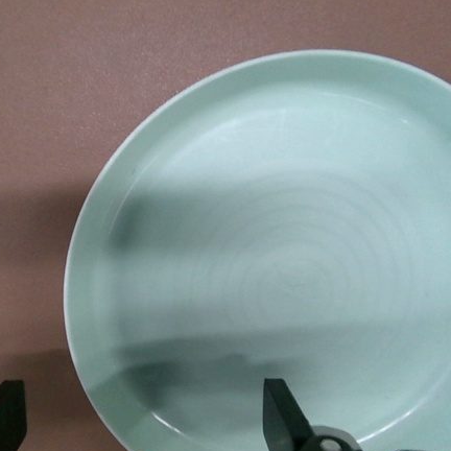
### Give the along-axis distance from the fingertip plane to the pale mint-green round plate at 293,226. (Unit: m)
0.007 m

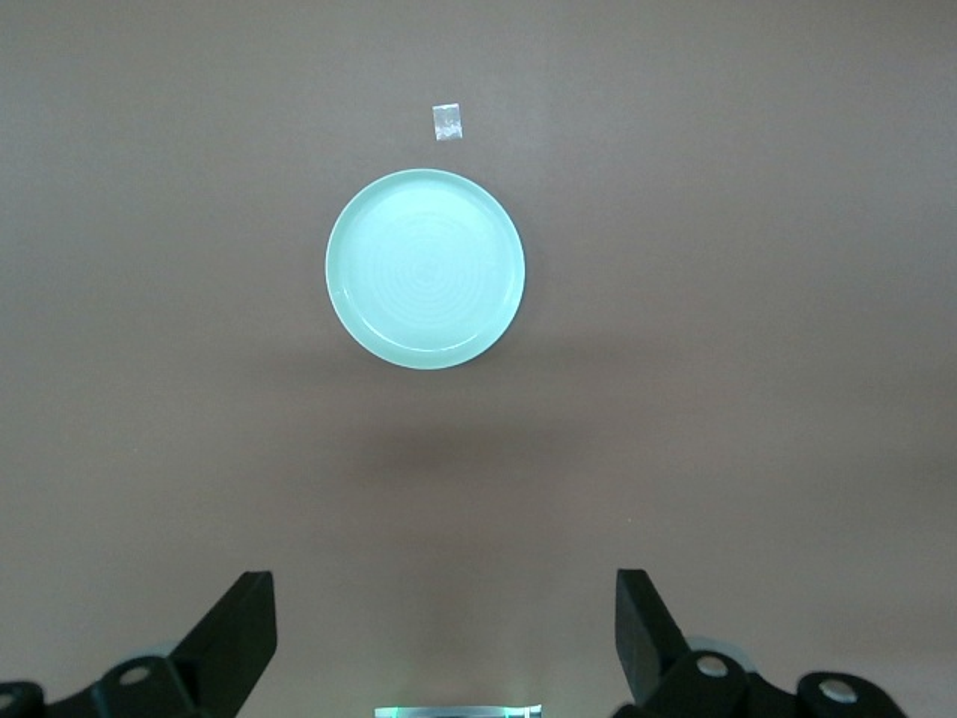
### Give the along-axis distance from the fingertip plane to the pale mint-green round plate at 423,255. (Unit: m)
0.399 m

